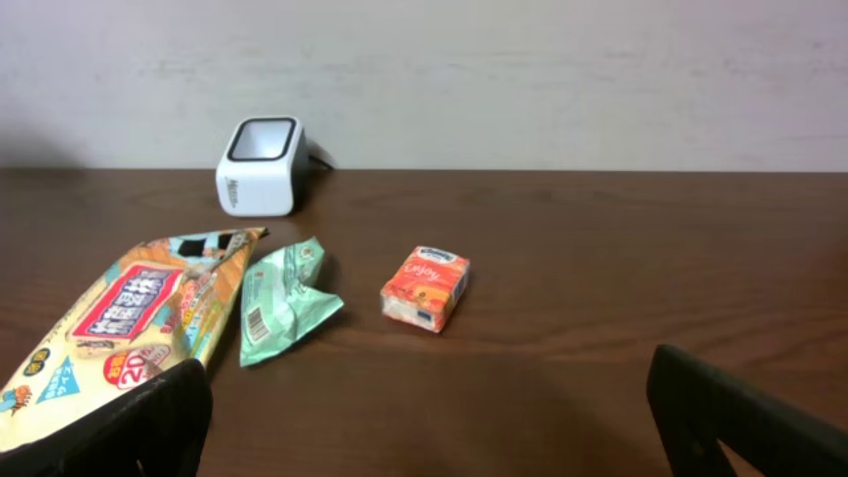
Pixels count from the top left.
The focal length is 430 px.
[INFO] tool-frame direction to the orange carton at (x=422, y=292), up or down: down
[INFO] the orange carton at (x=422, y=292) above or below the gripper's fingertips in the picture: above
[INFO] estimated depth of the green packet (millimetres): 311
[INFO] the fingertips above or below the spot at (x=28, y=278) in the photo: below
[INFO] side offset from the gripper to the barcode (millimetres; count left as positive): +118
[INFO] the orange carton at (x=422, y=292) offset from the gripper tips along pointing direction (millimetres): 211
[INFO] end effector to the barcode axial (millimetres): 181
